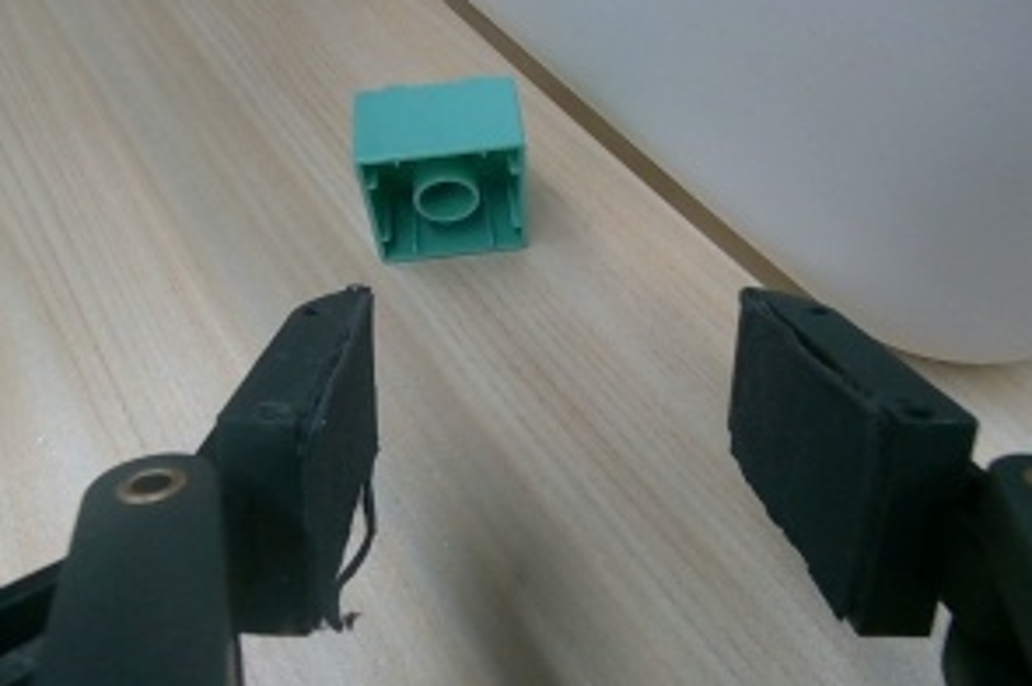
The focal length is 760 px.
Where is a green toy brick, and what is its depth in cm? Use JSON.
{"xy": [442, 138], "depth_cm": 14.0}
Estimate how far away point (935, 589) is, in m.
0.069
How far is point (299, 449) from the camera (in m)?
0.069
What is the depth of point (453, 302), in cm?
15.7
